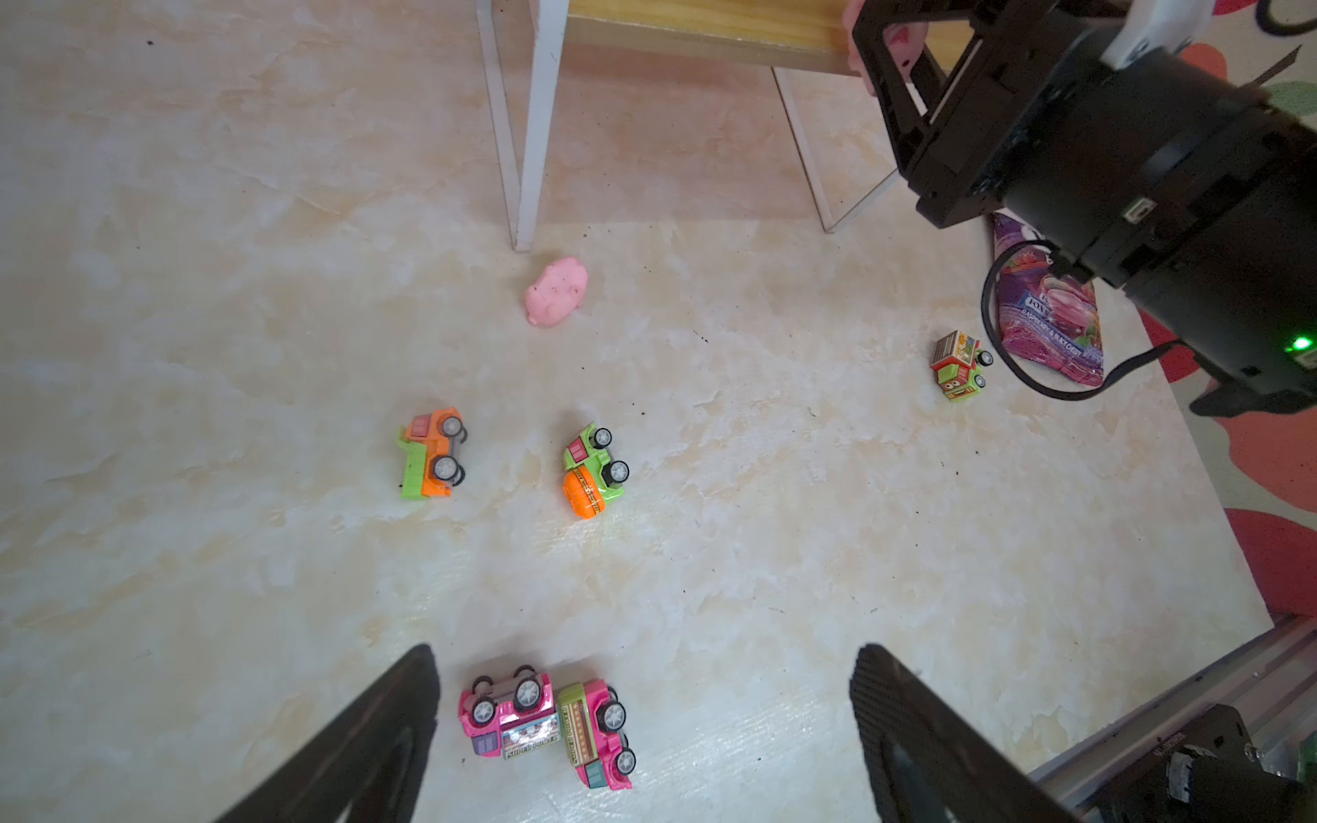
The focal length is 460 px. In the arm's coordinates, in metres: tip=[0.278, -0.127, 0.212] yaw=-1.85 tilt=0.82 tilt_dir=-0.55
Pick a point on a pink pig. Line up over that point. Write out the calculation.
Pink pig: at (555, 293)
Going straight down, the gripper lands at: (550, 599)
Offset right in the picture ≈ -0.011 m
Offset up in the picture ≈ 0.178 m
Picture right, in the arm's axes = (cos(yaw), sin(yaw)) = (cos(-1.85), sin(-1.85)) = (-0.276, -0.961)
Picture up, in the arm's axes = (-sin(yaw), cos(yaw)) = (0.961, -0.276)
Move = offset right × picture right + offset up × picture up = -0.011 × (-0.276, -0.961) + 0.178 × (0.961, -0.276) = (0.174, -0.039) m
New position = tip + move = (0.278, -0.127) + (0.174, -0.039) = (0.452, -0.166) m
Distance to move = √(0.174² + (-0.039)²) = 0.178 m
Lined up before moving (within 0.02 m)? 0.178 ≥ 0.02, so no
